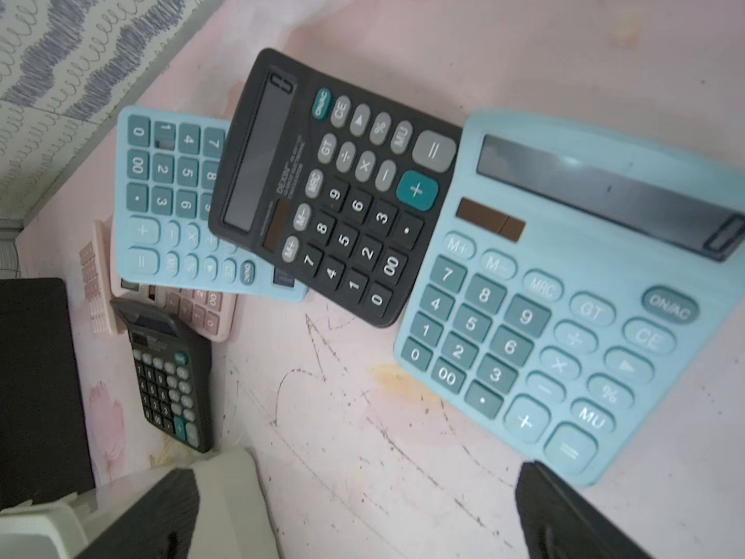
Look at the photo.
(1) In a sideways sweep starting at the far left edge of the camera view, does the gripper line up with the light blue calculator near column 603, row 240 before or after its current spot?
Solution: after
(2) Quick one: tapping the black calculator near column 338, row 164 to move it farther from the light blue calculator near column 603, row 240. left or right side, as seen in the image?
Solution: right
